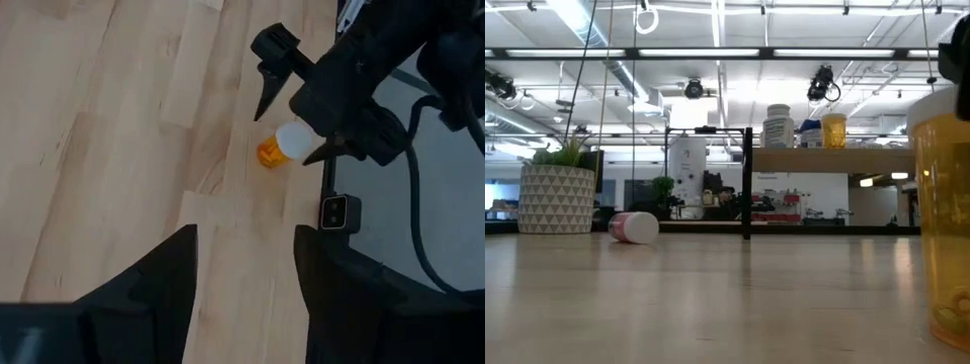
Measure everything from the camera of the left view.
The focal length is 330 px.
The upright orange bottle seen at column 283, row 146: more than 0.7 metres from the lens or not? no
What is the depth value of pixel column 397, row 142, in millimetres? It's roughly 329 millimetres from the lens.
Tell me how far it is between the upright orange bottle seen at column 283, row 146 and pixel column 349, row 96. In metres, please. I'd say 0.118 metres.
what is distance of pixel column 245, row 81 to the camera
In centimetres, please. The camera is 46.5 centimetres from pixel column 245, row 81.
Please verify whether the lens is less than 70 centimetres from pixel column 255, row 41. yes
